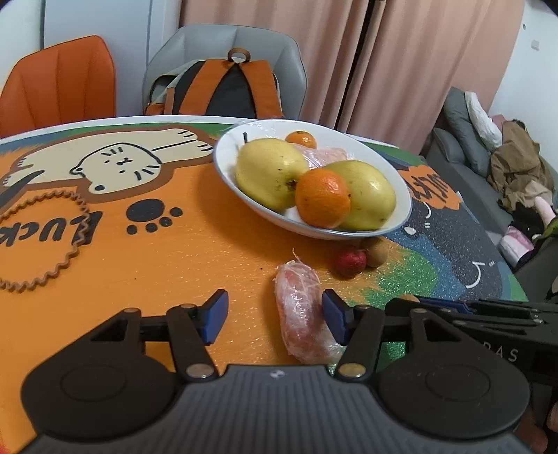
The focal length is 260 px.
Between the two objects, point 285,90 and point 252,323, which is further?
point 285,90

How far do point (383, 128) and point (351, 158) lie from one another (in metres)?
1.541

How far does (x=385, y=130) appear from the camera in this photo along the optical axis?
62.13 inches

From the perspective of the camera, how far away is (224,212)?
0.230m

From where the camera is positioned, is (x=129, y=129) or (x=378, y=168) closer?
(x=378, y=168)

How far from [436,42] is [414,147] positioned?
86.4cm

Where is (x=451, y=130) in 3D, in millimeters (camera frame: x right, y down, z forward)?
(1365, -795, 1558)

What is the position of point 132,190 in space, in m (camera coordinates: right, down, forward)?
(-0.142, -0.041, 0.227)

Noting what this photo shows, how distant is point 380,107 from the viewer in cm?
143.3

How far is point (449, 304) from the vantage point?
0.145 meters

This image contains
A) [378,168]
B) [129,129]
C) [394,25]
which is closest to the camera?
[378,168]

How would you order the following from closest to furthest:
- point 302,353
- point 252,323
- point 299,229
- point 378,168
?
point 302,353 < point 252,323 < point 299,229 < point 378,168

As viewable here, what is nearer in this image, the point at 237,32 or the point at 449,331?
the point at 449,331

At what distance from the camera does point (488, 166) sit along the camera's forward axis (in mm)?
1374

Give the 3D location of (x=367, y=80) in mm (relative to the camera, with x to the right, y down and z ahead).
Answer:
(551, -910, 1287)

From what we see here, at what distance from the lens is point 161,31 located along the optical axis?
0.642 metres

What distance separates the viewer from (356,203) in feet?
0.620

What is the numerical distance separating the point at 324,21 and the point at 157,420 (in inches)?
61.68

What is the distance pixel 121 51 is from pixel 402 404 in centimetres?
108.0

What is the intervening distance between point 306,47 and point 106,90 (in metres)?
1.034

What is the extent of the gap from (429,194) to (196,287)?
1.146 ft

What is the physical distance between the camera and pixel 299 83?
0.623 metres

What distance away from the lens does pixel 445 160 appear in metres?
1.528
